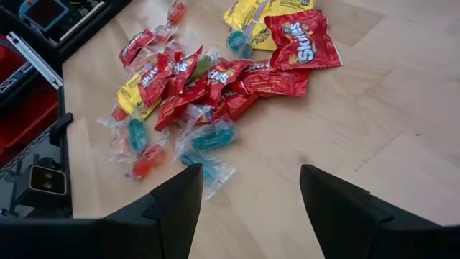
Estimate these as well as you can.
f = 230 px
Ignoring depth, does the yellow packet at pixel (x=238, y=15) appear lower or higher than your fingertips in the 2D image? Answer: The yellow packet at pixel (x=238, y=15) is higher in the 2D image.
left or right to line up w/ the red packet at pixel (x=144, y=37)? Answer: Left.
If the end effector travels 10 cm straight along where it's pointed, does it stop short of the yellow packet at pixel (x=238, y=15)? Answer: Yes
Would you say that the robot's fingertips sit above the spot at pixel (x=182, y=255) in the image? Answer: Yes.
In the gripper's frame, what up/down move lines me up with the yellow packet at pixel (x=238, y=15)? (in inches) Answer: In the gripper's own frame, the vertical correction needed to align with the yellow packet at pixel (x=238, y=15) is 3.7 in up.
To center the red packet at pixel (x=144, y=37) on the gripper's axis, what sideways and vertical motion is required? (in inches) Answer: Aligning the claw with the red packet at pixel (x=144, y=37) in the end effector's frame takes 6.7 in left and 2.7 in up.
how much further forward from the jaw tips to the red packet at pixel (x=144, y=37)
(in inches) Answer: The red packet at pixel (x=144, y=37) is 14.2 in ahead.
